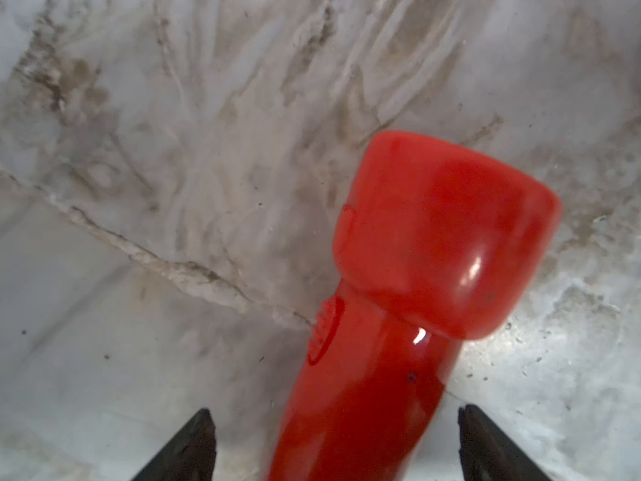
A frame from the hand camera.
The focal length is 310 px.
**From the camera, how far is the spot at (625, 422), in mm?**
About 94 millimetres.

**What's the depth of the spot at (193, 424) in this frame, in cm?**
About 8.5 centimetres.

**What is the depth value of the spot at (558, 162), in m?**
About 0.089 metres.

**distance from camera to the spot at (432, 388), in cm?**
About 6.6 centimetres.

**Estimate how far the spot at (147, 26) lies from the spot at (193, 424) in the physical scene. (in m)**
About 0.109 metres.

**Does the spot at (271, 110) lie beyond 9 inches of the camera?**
Nope.

